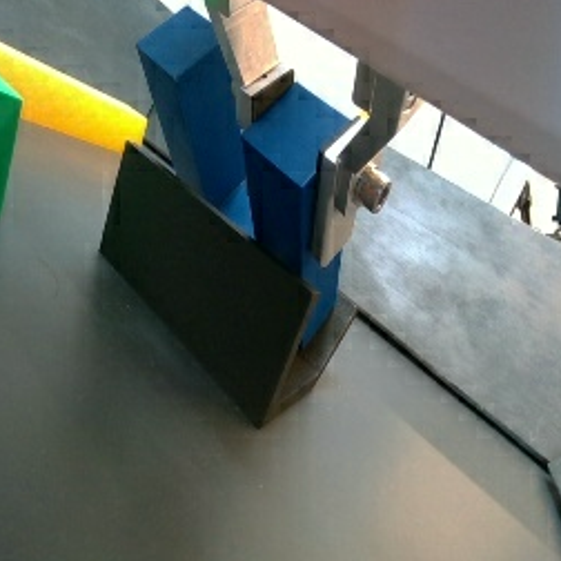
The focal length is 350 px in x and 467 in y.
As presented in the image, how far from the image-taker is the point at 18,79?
0.953 feet

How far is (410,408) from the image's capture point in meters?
0.245

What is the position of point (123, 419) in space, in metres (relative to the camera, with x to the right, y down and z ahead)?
(-0.051, 0.034, 0.111)

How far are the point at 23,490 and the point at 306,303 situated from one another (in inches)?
3.64

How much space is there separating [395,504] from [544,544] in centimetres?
10.8

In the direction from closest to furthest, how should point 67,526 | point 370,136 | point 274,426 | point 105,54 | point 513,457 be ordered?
point 67,526
point 370,136
point 274,426
point 513,457
point 105,54

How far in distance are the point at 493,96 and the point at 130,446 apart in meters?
0.112

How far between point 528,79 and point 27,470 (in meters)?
0.122

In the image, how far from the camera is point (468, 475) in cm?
20.8

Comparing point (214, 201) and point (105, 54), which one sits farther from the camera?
point (105, 54)

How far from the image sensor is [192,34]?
15.5 cm

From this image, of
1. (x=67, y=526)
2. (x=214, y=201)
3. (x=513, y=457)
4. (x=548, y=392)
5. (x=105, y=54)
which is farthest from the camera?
(x=105, y=54)

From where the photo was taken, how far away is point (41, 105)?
12.23 inches

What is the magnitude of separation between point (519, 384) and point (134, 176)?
34.2 centimetres

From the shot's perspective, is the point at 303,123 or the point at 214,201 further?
the point at 214,201

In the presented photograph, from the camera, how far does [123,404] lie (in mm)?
116

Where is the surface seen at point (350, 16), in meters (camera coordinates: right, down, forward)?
(0.015, -0.041, 0.072)

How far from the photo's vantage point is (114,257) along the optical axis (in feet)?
0.602

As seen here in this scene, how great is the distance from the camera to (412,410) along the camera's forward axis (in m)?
0.243

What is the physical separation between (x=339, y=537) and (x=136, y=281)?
5.01 inches

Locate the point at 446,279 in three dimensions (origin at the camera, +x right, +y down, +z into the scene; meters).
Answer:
(0.176, -0.001, 0.371)

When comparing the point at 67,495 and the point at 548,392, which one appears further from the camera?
the point at 548,392

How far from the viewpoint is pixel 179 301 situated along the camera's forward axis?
16.2cm
